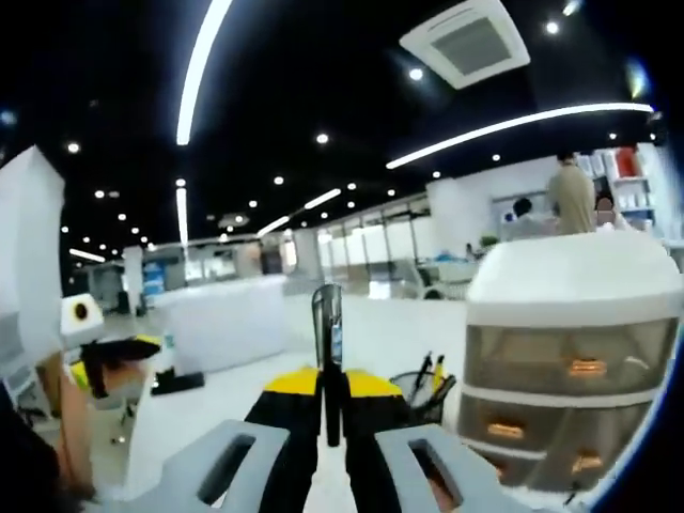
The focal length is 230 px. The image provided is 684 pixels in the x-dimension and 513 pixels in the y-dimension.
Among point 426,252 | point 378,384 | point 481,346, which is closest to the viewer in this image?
point 378,384

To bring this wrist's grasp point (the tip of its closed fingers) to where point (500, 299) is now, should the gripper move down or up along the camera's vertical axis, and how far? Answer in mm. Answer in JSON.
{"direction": "up", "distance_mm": 30}

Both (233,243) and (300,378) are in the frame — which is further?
(233,243)

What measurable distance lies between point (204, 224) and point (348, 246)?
3797 millimetres

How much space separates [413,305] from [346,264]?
14.578ft

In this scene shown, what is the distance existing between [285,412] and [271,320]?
23.87 inches

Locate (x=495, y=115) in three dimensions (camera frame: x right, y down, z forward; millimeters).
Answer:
(2305, -2153, 2118)

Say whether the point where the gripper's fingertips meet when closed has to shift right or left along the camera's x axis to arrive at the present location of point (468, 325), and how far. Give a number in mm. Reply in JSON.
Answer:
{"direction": "right", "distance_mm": 95}

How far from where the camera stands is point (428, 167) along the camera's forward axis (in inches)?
162.19

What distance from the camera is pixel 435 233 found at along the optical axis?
15.831 feet

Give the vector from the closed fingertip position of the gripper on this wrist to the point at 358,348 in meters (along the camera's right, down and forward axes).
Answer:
(0.054, 0.188, 0.495)

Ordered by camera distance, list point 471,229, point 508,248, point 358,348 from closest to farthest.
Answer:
point 508,248 < point 358,348 < point 471,229

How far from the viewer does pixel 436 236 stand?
4814mm

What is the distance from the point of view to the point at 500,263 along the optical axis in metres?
0.17

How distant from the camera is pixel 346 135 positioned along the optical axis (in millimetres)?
2833

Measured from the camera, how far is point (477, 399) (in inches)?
5.64

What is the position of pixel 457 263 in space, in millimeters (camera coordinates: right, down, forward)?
(1441, -16, 2405)

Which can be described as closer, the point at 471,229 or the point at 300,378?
the point at 300,378

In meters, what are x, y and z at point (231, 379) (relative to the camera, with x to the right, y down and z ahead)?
(-0.269, 0.298, 0.487)

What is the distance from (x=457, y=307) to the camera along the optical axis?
2.679 ft

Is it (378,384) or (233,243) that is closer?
(378,384)

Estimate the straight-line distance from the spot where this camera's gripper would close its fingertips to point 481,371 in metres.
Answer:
0.11

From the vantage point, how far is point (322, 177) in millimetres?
4163

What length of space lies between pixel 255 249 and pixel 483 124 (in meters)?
5.40

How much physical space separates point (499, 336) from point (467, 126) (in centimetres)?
369.9

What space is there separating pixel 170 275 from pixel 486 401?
6.93 meters

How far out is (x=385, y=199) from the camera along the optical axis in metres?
5.23
